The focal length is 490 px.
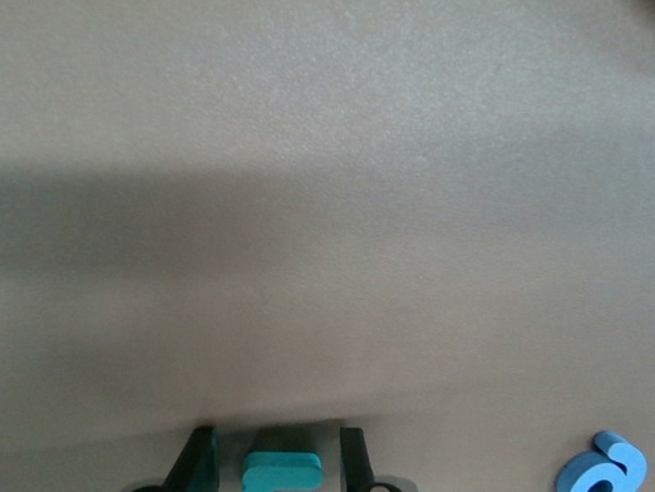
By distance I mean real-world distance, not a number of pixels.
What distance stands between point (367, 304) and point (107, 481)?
3.98 inches

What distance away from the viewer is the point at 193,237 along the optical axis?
0.140 metres

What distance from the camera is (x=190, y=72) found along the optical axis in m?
0.131

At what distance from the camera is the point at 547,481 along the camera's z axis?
0.591 feet

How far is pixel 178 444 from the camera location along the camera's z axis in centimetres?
15.1

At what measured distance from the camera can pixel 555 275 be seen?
16.3 cm

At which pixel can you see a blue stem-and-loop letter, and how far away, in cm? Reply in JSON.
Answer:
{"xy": [601, 478], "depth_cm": 17.5}

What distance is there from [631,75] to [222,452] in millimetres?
175

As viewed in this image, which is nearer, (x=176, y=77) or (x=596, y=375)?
(x=176, y=77)

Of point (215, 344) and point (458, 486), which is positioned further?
point (458, 486)

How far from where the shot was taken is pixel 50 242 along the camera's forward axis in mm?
133

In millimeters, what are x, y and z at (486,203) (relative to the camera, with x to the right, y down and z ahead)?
(49, -13, 154)

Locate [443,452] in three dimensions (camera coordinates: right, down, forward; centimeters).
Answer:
(4.1, 7.3, 17.0)

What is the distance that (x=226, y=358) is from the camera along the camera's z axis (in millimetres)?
149

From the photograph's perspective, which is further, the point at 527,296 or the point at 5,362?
the point at 527,296

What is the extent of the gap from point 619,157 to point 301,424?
0.134m

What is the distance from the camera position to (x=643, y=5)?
15.0 cm

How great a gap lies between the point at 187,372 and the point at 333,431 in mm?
52
